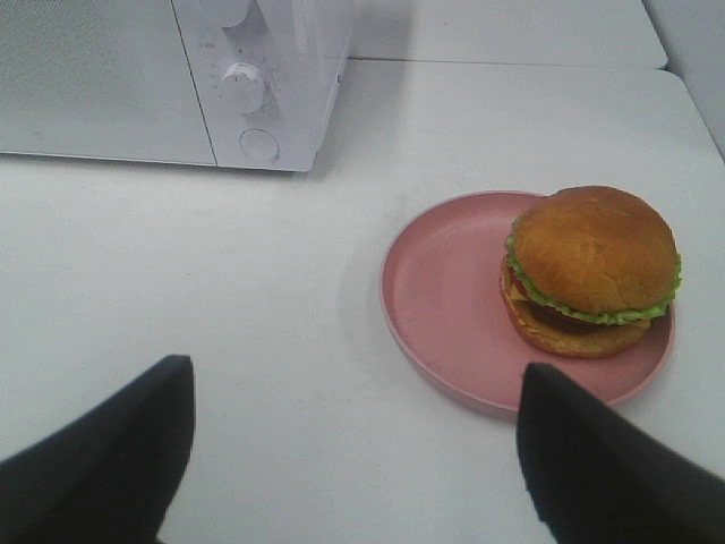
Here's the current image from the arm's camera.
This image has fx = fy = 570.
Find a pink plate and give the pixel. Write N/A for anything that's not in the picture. x=442, y=306
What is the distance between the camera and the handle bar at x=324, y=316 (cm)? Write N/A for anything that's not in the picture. N/A
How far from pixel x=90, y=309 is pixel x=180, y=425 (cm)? Around 38.0 cm.
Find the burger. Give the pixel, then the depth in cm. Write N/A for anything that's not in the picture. x=591, y=271, 34.8 cm
